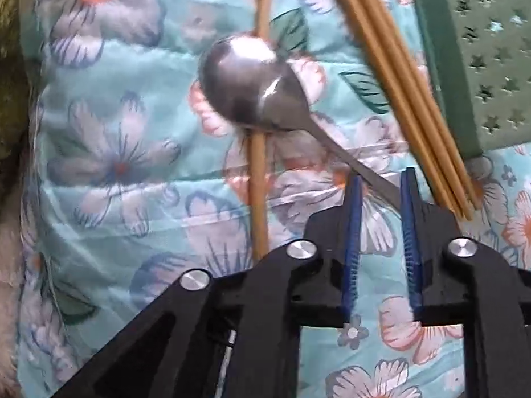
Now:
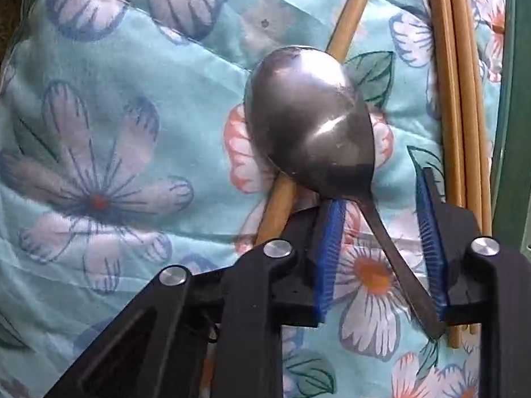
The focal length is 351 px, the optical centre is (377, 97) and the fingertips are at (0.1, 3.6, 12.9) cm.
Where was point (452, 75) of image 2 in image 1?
[357, 9]
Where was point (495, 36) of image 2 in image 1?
out of view
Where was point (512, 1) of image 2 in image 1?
out of view
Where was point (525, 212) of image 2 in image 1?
[469, 99]
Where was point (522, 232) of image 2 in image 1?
[473, 116]
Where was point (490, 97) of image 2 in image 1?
[406, 17]
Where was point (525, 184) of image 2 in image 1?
[461, 77]
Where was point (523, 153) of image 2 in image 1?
[450, 52]
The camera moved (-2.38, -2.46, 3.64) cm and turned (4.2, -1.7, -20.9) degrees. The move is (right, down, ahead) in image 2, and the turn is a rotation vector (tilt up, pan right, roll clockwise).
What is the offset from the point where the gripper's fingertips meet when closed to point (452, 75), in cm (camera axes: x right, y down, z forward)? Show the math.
Same point in image 1: (357, 9)
Lens distortion: small
Corrected for the turn = (357, 9) rotated by (-4.2, 1.7, 20.9) degrees = (395, 36)
Disparity in x = 395 - 452 = -57 px
Pixels from centre = 395 - 377 = 18 px
Depth = (focal length * move right - pixels from centre * move ahead) / disparity = (351 * (-2.38) - 18 * 3.64) / (-57) = (-835.38 - 65.52) / (-57) = -900.9 / (-57) = 15.8 cm
Right of the camera = (x - centre x) * depth / focal length = (452 - 377) * 15.8 / 351 = 3.4 cm
Down from the camera = (y - centre y) * depth / focal length = (75 - 97) * 15.8 / 351 = -1.0 cm
Offset = (right, down, depth) - fingertips = (3.4, -1.0, 15.8) - (0.1, 3.6, 12.9) = (3.3, -4.6, 2.9) cm
Between the fingers? no
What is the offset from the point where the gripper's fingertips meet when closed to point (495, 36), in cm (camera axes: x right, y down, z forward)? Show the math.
Same point in image 1: out of view, so can't triangulate
Depth by eye: about 19.9 cm
Right of the camera: about 7.1 cm
Down from the camera: about -3.6 cm
Offset = (right, down, depth) - fingertips = (7.1, -3.6, 19.9) - (0.1, 3.6, 12.9) = (7.0, -7.2, 7.0) cm
Between the fingers? no
